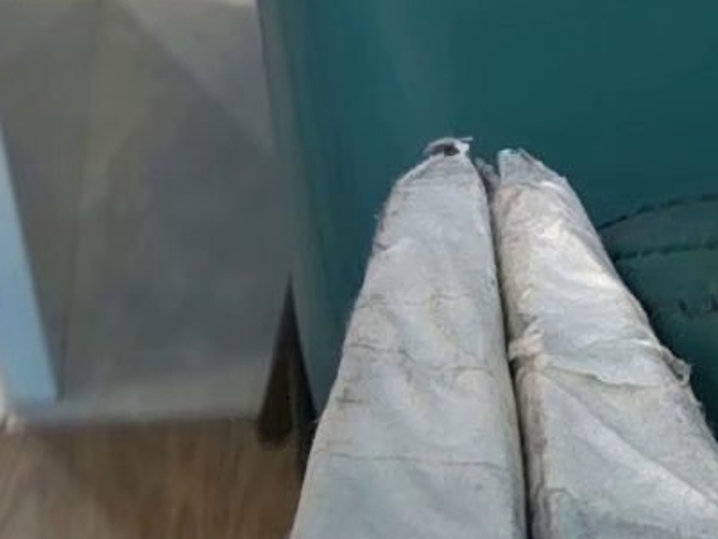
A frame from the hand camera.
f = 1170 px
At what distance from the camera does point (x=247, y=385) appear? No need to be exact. 100 cm
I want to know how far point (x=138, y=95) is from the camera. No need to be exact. 124 cm
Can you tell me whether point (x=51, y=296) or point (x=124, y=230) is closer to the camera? point (x=51, y=296)
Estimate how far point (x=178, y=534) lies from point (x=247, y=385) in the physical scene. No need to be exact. 15 cm
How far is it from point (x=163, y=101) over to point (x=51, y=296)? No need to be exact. 35 cm
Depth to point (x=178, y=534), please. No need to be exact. 91 cm
